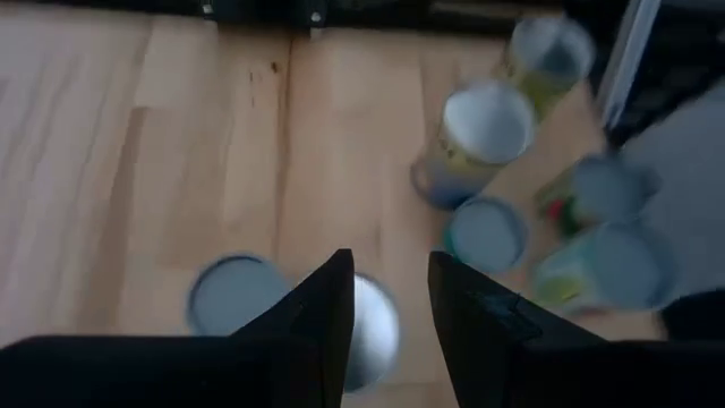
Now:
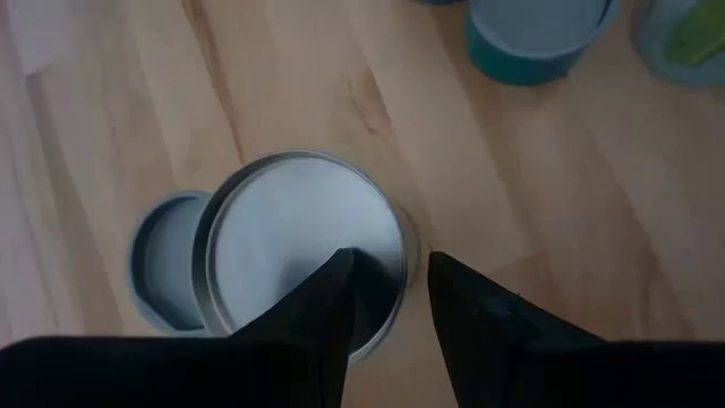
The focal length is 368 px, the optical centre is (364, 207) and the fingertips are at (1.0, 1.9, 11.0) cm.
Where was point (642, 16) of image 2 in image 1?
[533, 269]
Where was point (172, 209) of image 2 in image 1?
[227, 263]
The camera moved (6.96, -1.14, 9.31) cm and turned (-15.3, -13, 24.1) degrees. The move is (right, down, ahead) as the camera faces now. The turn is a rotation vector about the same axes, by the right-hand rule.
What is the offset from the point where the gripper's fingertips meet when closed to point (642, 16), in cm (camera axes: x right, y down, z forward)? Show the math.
Same point in image 1: (533, 269)
Lens distortion: small
Without the rotation = (533, 269) rotated by (15.3, 13, -24.1) degrees = (641, 68)
Shift in y = 68 - 16 = 52 px
Pixels from centre = 68 - 207 = -139 px
Depth = (focal length * move down - pixels from centre * move ahead) / shift = (368 * (-1.14) - (-139) * 9.31) / 52 = (-419.52 - (-1294.09)) / 52 = 874.57 / 52 = 16.8 cm
Right of the camera: about 12.9 cm
Down from the camera: about -8.9 cm
Offset = (right, down, depth) - fingertips = (12.9, -8.9, 16.8) - (1.0, 1.9, 11.0) = (11.9, -10.8, 5.8) cm
Between the fingers? no
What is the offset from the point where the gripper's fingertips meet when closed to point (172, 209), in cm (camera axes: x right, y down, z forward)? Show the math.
Same point in image 1: (227, 263)
Lens distortion: small
Without the rotation = (227, 263) rotated by (15.3, 13, -24.1) degrees = (328, 197)
Shift in x = 328 - 172 = 156 px
Pixels from centre = 328 - 364 = -36 px
Depth = (focal length * move right - pixels from centre * move ahead) / shift = (368 * 6.96 - (-36) * 9.31) / 156 = (2561.28 - (-335.16)) / 156 = 2896.44 / 156 = 18.6 cm
Right of the camera = (x - centre x) * depth / focal length = (172 - 364) * 18.6 / 368 = -9.7 cm
Down from the camera = (y - centre y) * depth / focal length = (209 - 207) * 18.6 / 368 = 0.1 cm
Offset = (right, down, depth) - fingertips = (-9.7, 0.1, 18.6) - (1.0, 1.9, 11.0) = (-10.7, -1.8, 7.6) cm
Between the fingers? no
